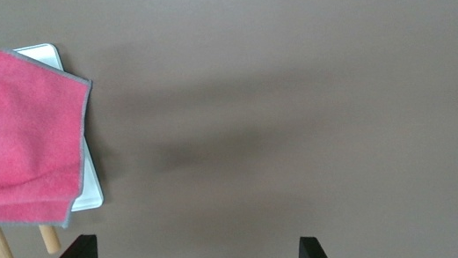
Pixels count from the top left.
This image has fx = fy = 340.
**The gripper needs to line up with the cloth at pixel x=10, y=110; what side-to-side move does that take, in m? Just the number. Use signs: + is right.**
-0.212

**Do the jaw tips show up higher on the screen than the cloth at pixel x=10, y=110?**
no

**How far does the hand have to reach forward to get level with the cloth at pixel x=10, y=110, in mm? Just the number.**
197

